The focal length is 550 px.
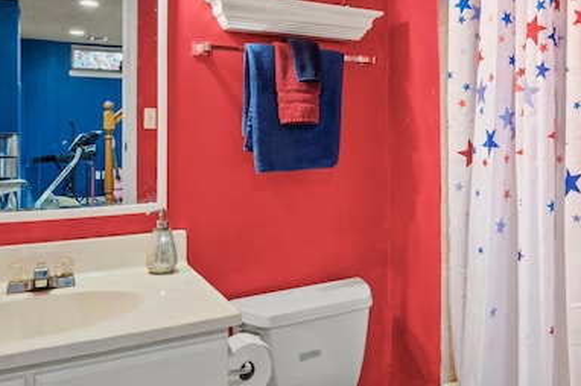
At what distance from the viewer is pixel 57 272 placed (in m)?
1.66

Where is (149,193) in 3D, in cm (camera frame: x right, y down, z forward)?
(-43, 0, 180)

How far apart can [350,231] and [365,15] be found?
0.79 m

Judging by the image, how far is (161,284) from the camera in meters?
1.59

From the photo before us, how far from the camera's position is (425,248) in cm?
197

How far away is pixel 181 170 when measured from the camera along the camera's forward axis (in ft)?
6.07

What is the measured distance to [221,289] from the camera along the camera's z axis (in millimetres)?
1919

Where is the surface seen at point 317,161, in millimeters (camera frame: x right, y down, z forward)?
(96, -107, 1912)

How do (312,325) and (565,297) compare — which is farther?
(312,325)

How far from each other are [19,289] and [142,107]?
622 mm

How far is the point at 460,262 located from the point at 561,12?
783mm

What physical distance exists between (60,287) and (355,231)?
1.02m

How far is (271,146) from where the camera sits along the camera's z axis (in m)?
1.84

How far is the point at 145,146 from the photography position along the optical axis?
5.89 feet

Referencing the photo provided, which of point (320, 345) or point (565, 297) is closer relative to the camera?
point (565, 297)

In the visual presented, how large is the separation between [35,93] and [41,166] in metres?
0.21

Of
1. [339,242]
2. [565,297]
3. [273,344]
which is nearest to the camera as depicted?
[565,297]

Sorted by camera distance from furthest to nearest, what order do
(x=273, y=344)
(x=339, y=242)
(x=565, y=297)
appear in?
1. (x=339, y=242)
2. (x=273, y=344)
3. (x=565, y=297)

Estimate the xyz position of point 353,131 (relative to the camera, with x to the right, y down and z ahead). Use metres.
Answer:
(0.24, -0.23, 2.08)

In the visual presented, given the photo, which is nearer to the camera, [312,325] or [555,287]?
[555,287]

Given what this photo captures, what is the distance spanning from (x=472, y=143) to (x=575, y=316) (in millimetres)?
622

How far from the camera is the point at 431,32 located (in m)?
1.87

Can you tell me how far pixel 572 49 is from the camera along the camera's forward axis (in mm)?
1219
